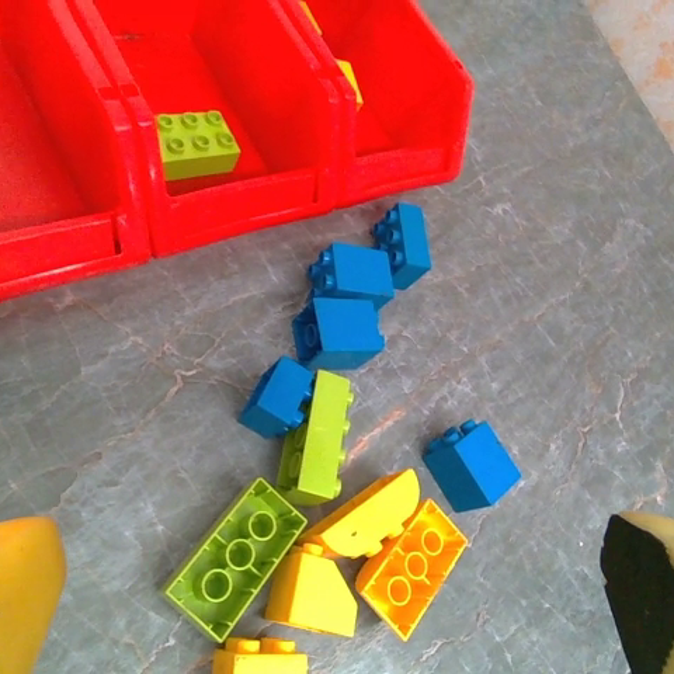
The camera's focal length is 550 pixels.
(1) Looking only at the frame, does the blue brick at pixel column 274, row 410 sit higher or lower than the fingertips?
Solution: Higher
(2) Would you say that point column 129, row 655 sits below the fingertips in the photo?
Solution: Yes
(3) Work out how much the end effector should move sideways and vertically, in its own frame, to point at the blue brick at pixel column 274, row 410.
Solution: 2.6 centimetres left, then 7.6 centimetres down
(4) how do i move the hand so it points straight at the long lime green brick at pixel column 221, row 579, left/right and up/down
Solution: 4.7 centimetres left, then 12.7 centimetres down
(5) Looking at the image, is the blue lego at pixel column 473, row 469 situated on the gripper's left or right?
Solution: Right
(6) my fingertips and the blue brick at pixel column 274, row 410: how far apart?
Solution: Roughly 17.5 centimetres
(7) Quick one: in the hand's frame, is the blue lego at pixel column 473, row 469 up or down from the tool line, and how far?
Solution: 12.6 centimetres down
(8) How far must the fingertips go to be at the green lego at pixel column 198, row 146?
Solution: Roughly 27.5 centimetres
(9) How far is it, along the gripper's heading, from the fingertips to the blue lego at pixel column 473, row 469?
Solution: Roughly 17.4 centimetres
